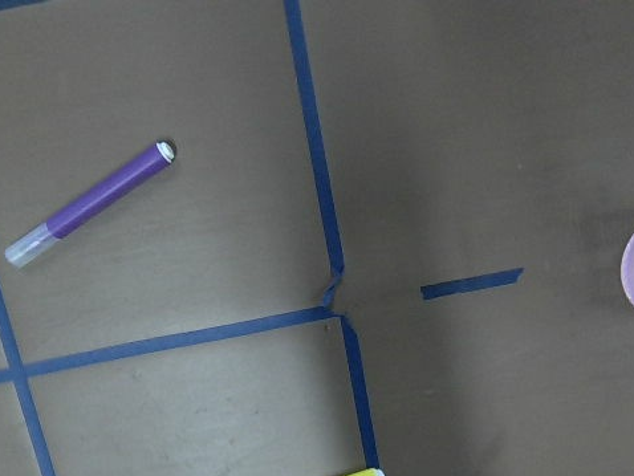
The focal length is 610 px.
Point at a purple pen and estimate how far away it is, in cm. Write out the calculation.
Position in the image: (159, 155)
Opposite edges: (8, 260), (175, 145)
Apparent span = √((175 − 8)² + (260 − 145)²) = 203 px
Real span ≈ 13.9 cm
Depth = focal length × real span ÷ apparent span = 610 × 13.9 ÷ 203 = 41.8 cm
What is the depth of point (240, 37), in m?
0.40
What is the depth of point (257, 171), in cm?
41.9
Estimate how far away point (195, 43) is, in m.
0.40
